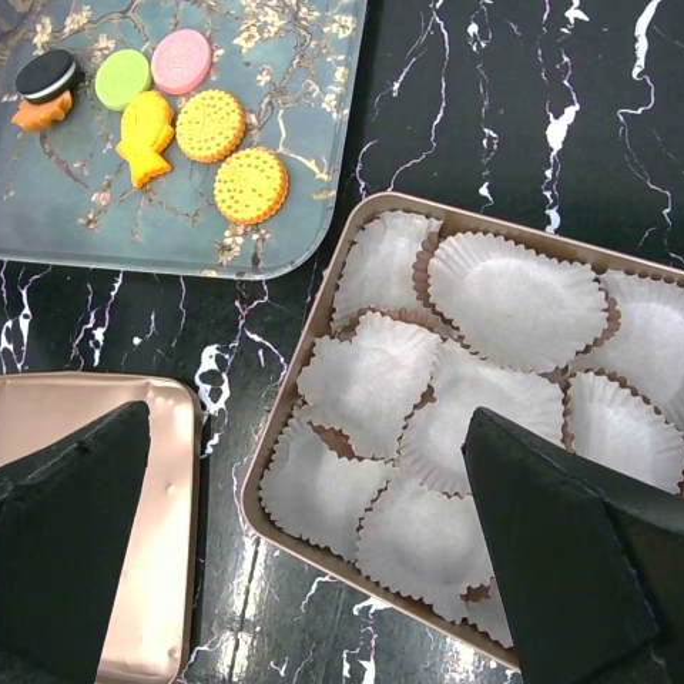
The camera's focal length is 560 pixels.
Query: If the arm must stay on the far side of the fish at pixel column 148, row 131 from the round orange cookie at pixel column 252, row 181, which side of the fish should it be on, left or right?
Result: left
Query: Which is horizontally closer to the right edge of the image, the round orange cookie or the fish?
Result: the round orange cookie
